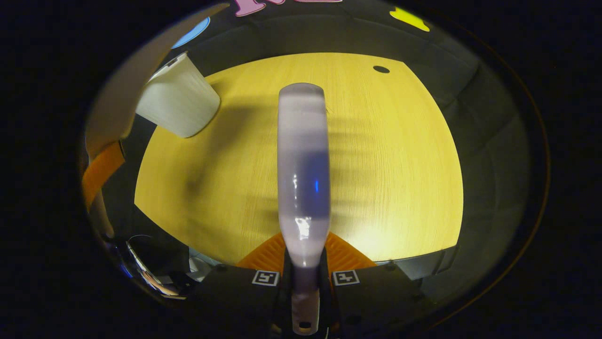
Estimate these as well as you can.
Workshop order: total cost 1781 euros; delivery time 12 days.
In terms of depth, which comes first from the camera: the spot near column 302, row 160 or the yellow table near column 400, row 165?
the spot near column 302, row 160
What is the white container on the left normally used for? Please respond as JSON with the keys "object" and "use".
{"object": "white container", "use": "holding things"}
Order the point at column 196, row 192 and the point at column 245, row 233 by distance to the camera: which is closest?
the point at column 245, row 233
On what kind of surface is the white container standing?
A yellowish wooden tabletop
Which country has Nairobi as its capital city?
Kenya
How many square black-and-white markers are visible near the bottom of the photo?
There are two square black-and-white markers.
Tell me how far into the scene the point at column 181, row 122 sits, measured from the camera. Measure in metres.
0.221 metres
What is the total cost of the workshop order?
The total cost of the workshop order is 1781 euros.
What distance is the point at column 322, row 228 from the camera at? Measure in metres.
0.092 metres
